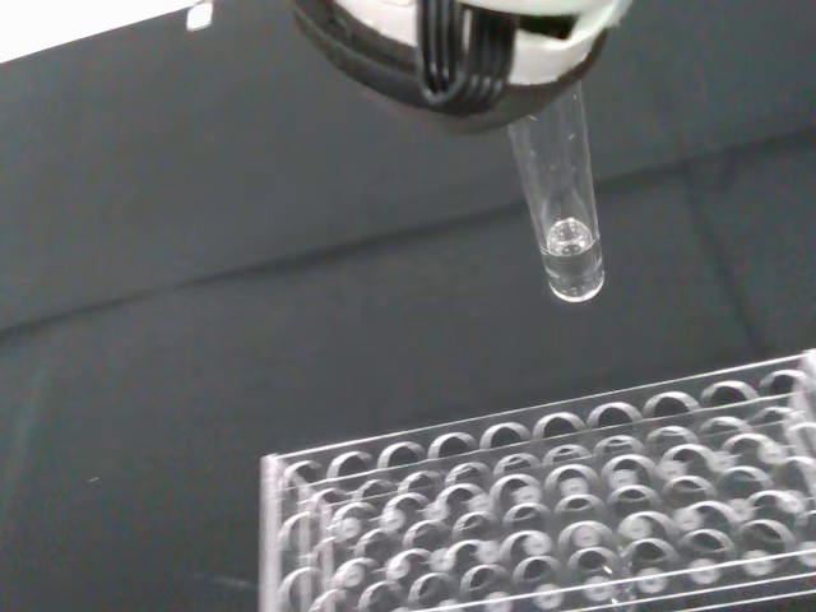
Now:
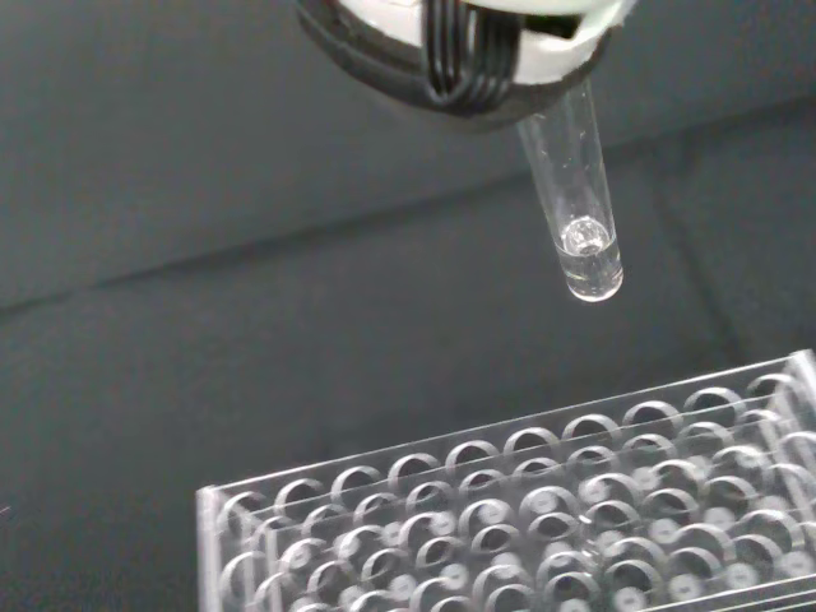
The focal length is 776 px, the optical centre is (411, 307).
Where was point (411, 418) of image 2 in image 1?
[453, 407]
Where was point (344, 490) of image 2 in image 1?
[391, 467]
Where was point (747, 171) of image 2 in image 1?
[777, 186]
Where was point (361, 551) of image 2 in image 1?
[405, 525]
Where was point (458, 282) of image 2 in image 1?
[501, 285]
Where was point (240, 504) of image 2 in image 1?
[298, 473]
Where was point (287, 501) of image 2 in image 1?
[340, 474]
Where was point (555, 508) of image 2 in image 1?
[583, 491]
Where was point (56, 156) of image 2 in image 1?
[145, 170]
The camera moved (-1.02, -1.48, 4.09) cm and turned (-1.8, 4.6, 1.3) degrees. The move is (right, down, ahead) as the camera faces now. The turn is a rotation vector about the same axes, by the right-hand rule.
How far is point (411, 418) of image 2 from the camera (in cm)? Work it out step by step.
Match in image 1: (453, 407)
Lens distortion: small
Corrected for the turn = (453, 407) rotated by (1.8, -4.6, -1.3) degrees = (393, 382)
Parallax in y = 382 - 418 = -36 px
Pixels from centre = 382 - 307 = 75 px
Depth = (focal length × move down - pixels from centre × move ahead) / parallax = (776 × (-1.48) - 75 × 4.09) / (-36) = (-1148.48 - 306.75) / (-36) = -1455.23 / (-36) = 40.4 cm
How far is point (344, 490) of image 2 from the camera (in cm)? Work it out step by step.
Match in image 1: (391, 467)
Lens distortion: small
Corrected for the turn = (391, 467) rotated by (1.8, -4.6, -1.3) degrees = (332, 444)
Parallax in y = 444 - 490 = -46 px
Pixels from centre = 444 - 307 = 137 px
Depth = (focal length × move down - pixels from centre × move ahead) / parallax = (776 × (-1.48) - 137 × 4.09) / (-46) = (-1148.48 - 560.33) / (-46) = -1708.81 / (-46) = 37.1 cm
